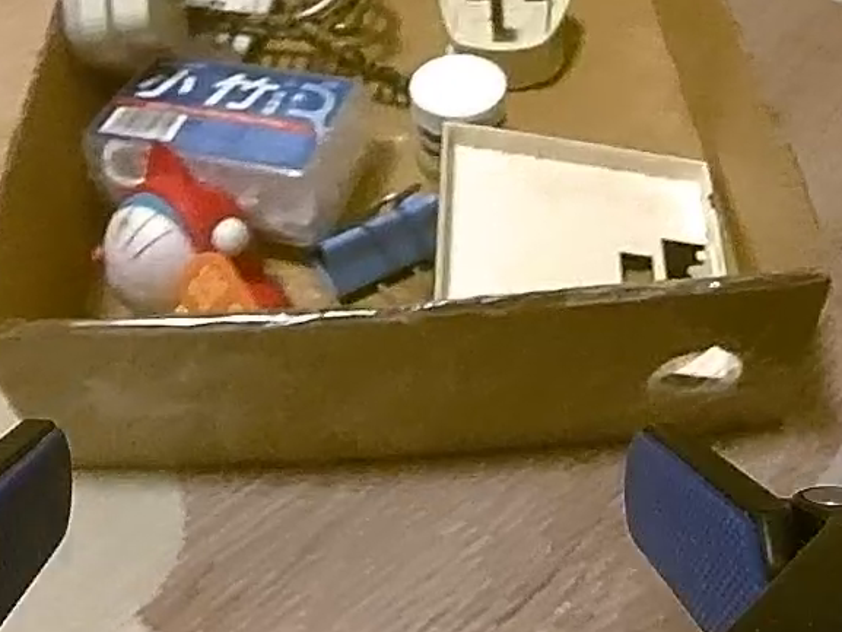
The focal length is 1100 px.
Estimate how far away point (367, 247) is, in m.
0.325
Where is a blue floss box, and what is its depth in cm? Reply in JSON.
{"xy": [275, 139], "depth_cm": 33.1}
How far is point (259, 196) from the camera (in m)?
0.325
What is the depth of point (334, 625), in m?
0.254
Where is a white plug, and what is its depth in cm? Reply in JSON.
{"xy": [510, 15], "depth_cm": 39.0}
